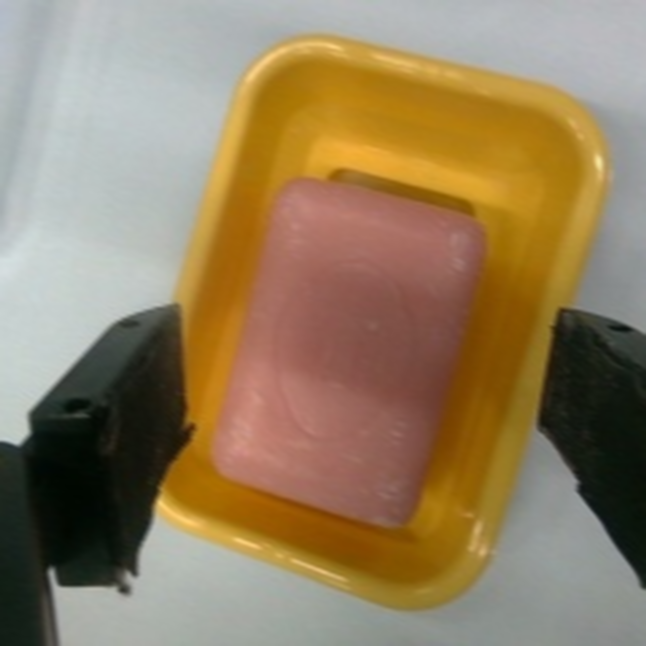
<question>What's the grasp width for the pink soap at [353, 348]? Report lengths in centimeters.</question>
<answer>roughly 5.0 cm</answer>
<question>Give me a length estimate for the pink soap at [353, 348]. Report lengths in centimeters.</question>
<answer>roughly 7.6 cm</answer>
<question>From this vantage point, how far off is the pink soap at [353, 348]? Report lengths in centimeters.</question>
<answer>roughly 13.6 cm</answer>
